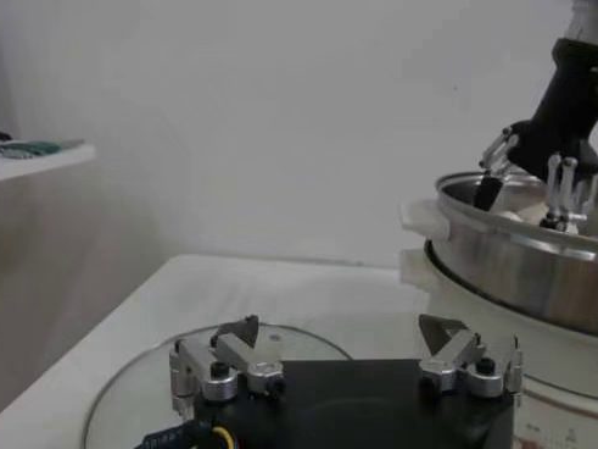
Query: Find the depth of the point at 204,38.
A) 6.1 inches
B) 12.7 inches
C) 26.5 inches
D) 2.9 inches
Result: C
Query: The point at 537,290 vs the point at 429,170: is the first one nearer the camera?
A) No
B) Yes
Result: B
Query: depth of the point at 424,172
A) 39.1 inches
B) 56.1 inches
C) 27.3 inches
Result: C
